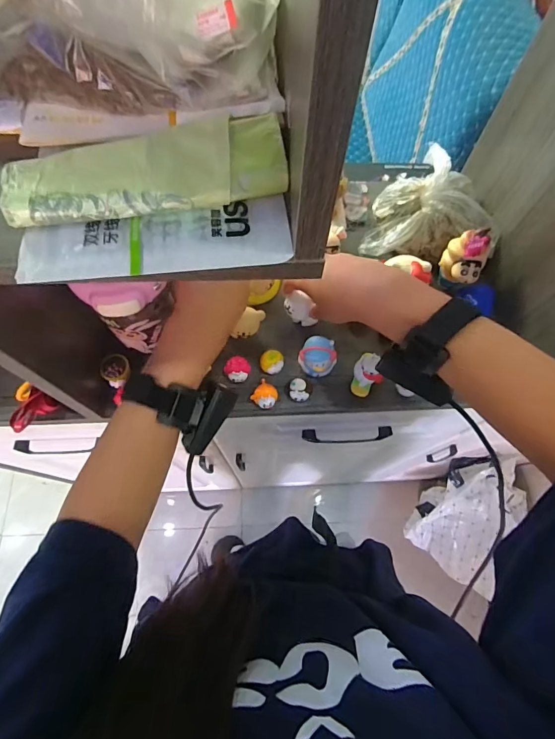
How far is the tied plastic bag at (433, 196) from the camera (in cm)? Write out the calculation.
Endpoints: (363, 256), (463, 174)
Actual size ≈ 16.8 cm
Apparent size = √((463 - 363)² + (256 - 174)²) = 129 px
Focal length ≈ 400 px
Depth = focal length × actual size / apparent size = 400 × 16.8 / 129 = 52.1 cm
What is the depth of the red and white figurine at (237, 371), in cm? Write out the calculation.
Endpoints: (222, 369), (251, 369)
Actual size ≈ 3.2 cm
Apparent size = 251 - 222 = 29 px
Depth = focal length × actual size / apparent size = 400 × 3.2 / 29 = 44.1 cm
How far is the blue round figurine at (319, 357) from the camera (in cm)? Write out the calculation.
Endpoints: (317, 335), (317, 378)
Actual size ≈ 4.9 cm
Apparent size = 378 - 335 = 43 px
Depth = focal length × actual size / apparent size = 400 × 4.9 / 43 = 45.6 cm
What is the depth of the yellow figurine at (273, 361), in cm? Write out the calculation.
Endpoints: (271, 349), (271, 375)
Actual size ≈ 3.0 cm
Apparent size = 375 - 349 = 26 px
Depth = focal length × actual size / apparent size = 400 × 3.0 / 26 = 46.2 cm
